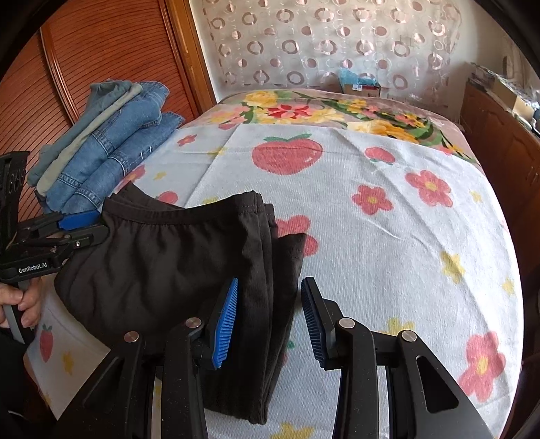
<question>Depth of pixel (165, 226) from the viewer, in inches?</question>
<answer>about 6.2 inches</answer>
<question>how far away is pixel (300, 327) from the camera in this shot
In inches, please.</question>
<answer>about 4.4 inches</answer>
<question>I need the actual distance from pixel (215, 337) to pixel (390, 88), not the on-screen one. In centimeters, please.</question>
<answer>about 197.5 centimeters</answer>
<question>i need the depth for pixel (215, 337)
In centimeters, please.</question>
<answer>about 6.9 centimeters</answer>
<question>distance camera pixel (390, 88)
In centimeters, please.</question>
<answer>about 132.3 centimeters</answer>
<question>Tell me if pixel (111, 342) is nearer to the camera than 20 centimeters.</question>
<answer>yep</answer>
